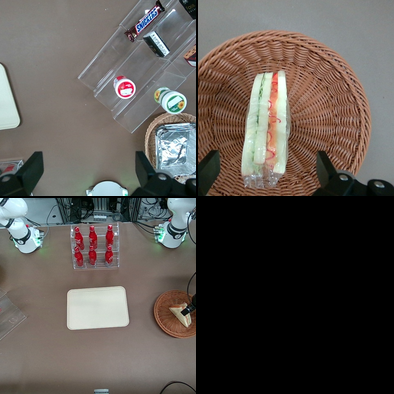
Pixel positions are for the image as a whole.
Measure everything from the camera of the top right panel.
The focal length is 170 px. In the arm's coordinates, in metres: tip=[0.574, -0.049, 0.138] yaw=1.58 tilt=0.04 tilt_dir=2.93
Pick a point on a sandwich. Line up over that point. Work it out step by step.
Sandwich: pixel (266, 128)
Where the gripper would land: (270, 145)
Gap right in the image ≈ -0.005 m
Gap up in the image ≈ 0.014 m
Image right, in the arm's axes = (cos(yaw), sin(yaw)) = (cos(1.58), sin(1.58)) = (-0.009, 1.000)
Image up, in the arm's axes = (-sin(yaw), cos(yaw)) = (-1.000, -0.009)
Move = gap right × image right + gap up × image up = -0.005 × (-0.009, 1.000) + 0.014 × (-1.000, -0.009) = (-0.014, -0.005) m
Goal = tip + move = (0.574, -0.049) + (-0.014, -0.005) = (0.560, -0.054) m
Distance to move = √((-0.014)² + (-0.005)²) = 0.015 m
Lined up to begin with (within 0.02 m)? 0.015 < 0.02, so yes
